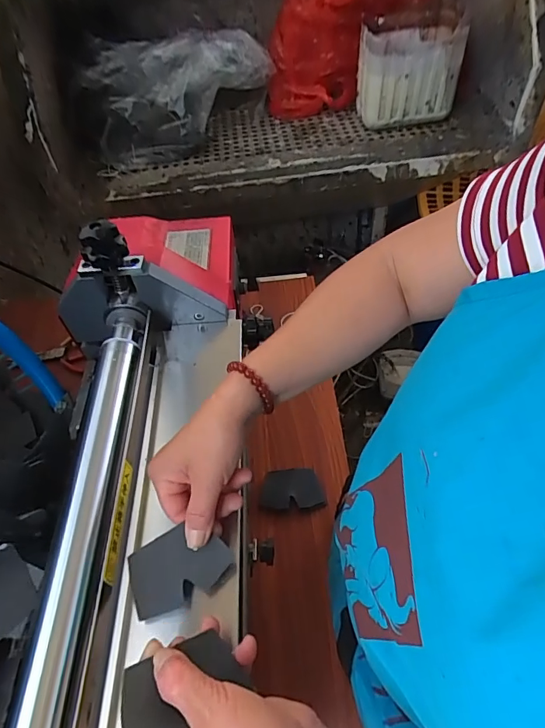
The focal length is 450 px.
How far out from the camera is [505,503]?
0.188 meters

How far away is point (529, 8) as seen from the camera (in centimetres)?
76.2

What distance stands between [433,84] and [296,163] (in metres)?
0.304

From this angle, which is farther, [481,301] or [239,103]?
[239,103]

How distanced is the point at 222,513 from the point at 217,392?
4.02 inches

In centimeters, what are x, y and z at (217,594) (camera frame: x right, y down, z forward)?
(-4.6, 19.3, 37.4)

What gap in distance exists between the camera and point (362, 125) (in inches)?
38.68

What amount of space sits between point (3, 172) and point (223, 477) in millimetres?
963

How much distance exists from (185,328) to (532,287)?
40.7cm

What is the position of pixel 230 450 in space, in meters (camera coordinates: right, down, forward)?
(-0.032, 0.067, 0.347)

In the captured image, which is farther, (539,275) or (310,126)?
(310,126)

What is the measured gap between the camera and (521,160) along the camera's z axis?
28.6cm

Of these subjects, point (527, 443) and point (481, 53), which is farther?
point (481, 53)

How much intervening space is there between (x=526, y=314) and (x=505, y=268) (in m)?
0.047

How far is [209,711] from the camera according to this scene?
245 millimetres

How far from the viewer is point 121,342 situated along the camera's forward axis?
1.576 feet

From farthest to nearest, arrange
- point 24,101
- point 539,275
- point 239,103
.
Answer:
point 239,103 > point 24,101 > point 539,275

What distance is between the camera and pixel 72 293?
50.7 cm

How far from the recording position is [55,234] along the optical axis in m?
1.229

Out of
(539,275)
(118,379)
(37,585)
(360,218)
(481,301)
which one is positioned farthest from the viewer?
(360,218)

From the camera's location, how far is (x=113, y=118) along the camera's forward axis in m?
0.945

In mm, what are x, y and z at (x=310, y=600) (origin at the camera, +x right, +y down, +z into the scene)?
(46, 286, 541)

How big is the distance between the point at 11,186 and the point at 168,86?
1.354ft
